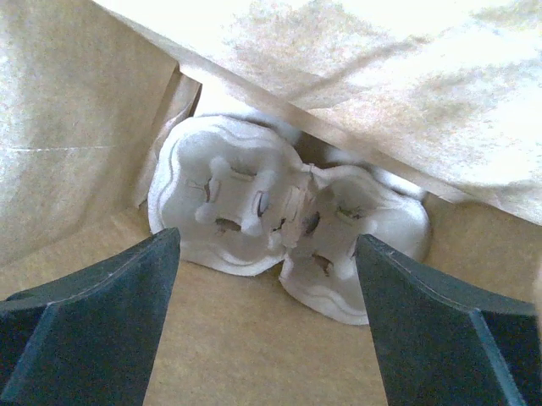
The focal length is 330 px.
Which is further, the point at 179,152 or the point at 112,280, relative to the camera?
the point at 179,152

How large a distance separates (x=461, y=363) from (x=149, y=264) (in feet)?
0.314

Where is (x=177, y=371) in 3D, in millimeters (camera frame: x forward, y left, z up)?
(155, 45, -80)

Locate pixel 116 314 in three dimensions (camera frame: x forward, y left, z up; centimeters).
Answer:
(9.2, 4.4, -3.1)

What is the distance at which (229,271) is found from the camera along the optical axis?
0.790ft

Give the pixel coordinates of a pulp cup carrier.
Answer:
[288, 223]

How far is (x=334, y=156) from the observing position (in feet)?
0.876

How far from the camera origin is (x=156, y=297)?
123 millimetres

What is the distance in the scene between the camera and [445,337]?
7.4 cm

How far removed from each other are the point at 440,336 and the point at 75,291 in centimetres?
8.8

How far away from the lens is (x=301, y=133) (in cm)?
26.3

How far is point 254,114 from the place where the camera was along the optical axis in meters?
0.264

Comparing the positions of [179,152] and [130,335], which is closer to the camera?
[130,335]

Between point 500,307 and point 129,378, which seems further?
point 129,378

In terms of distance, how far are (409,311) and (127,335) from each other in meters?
0.083

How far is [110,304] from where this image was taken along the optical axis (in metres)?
0.088

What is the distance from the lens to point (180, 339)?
173mm
